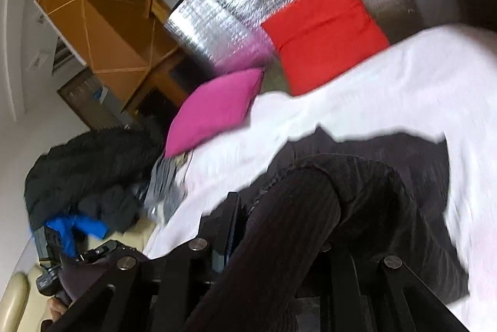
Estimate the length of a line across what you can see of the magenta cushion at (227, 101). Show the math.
True size ≈ 37.4 cm
Opposite edges: (169, 129), (260, 86)
Apparent size = √((260 - 169)² + (129 - 86)²) = 101 px
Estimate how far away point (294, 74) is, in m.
0.781
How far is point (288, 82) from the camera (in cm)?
80.5
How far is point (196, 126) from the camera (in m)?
0.750
